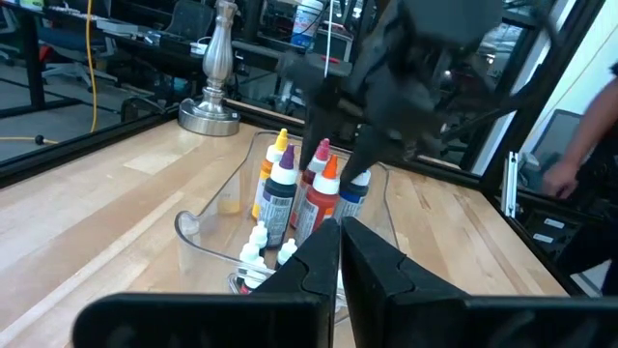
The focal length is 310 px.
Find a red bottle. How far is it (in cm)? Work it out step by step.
Location: (319, 204)
Endpoints: (306, 195), (333, 208)
Size in pixels = sqrt((333 - 306)^2 + (208 - 195)^2) = 30 px
Real size: about 3.3 cm
Distance = focal length * real size / size in pixels = 310 * 3.3 / 30 = 34.1 cm
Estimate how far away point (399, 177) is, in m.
0.690
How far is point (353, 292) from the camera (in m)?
0.085
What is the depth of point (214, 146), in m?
0.587
